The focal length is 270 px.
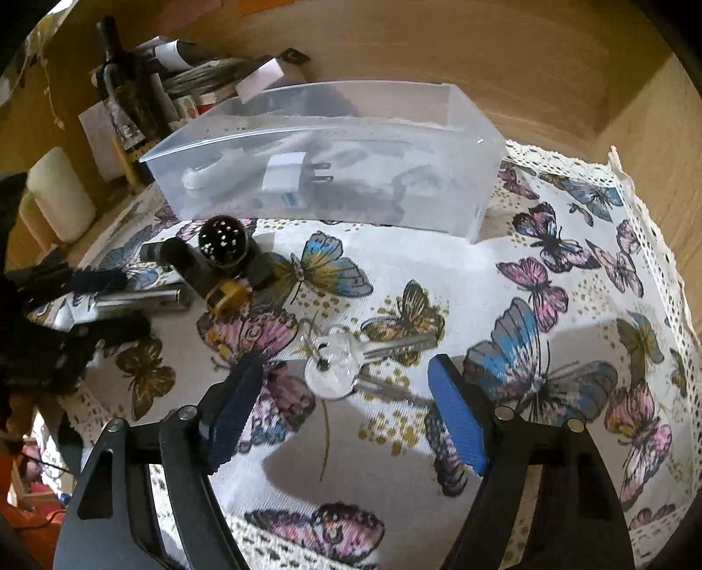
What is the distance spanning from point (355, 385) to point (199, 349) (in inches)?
3.44

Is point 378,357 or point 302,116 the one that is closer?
point 378,357

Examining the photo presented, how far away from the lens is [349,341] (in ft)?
0.43

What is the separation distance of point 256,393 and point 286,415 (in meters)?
0.02

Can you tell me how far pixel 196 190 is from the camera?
177 millimetres

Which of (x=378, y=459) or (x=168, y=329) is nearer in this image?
(x=378, y=459)

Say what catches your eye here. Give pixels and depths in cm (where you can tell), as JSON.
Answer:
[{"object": "white charger", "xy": [284, 180], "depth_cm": 16.1}, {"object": "butterfly cloth", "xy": [549, 306], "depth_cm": 13.0}, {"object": "clear plastic bin", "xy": [461, 184]}, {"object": "keys", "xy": [347, 364], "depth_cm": 12.4}]

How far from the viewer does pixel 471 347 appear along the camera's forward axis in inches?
4.84

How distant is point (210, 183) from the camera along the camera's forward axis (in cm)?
16.9

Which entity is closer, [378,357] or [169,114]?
[378,357]

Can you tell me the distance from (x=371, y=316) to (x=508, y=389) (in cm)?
8.0

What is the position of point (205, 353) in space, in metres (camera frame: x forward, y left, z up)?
(0.131, 0.075, -0.034)

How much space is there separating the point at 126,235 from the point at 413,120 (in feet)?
1.09

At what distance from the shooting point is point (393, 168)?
140mm

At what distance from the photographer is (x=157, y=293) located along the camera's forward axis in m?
0.15

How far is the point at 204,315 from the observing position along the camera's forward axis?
0.15m

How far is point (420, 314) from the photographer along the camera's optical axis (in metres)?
0.14

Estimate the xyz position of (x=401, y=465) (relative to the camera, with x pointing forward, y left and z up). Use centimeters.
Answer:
(9.3, -2.4, -7.2)
